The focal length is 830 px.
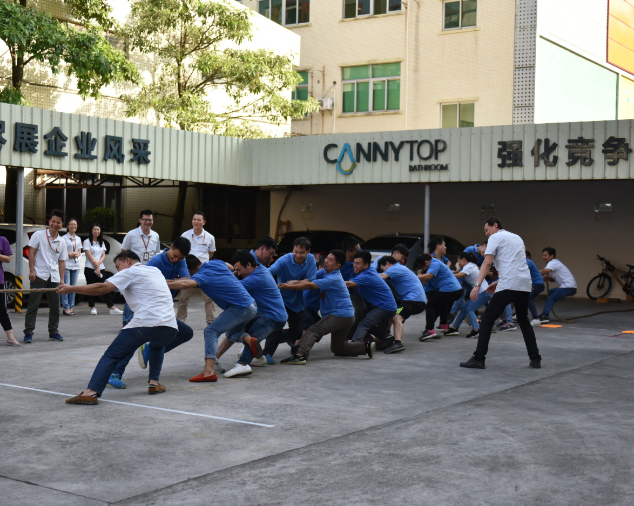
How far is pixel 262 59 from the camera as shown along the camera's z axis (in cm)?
2484

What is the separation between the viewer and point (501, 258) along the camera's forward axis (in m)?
9.88

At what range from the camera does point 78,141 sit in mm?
16188

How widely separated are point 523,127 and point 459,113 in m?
10.7

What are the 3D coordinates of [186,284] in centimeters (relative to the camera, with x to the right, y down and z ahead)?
(-129, 31, 814)

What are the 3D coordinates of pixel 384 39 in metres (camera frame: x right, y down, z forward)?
(2.37, -7.53, 29.13)

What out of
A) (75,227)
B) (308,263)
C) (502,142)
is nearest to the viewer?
(308,263)

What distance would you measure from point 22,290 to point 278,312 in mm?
2772

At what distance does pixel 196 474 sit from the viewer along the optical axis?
17.3ft

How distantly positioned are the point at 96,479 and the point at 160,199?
71.9ft

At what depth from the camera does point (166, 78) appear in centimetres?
2484

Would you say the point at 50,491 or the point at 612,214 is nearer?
the point at 50,491

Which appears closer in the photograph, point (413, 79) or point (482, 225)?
point (482, 225)

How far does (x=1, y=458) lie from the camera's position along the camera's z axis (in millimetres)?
5567

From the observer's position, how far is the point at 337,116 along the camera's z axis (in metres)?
30.1

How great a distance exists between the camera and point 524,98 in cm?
2675

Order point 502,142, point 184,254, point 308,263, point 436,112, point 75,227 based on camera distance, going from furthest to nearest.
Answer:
point 436,112, point 502,142, point 75,227, point 308,263, point 184,254

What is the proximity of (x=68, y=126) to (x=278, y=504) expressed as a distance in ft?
42.1

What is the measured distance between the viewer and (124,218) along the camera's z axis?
24819mm

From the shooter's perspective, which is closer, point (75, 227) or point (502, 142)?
point (75, 227)

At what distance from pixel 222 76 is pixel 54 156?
971cm

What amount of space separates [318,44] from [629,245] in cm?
1448

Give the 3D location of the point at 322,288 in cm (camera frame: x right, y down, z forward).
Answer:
(7, 42, 983)
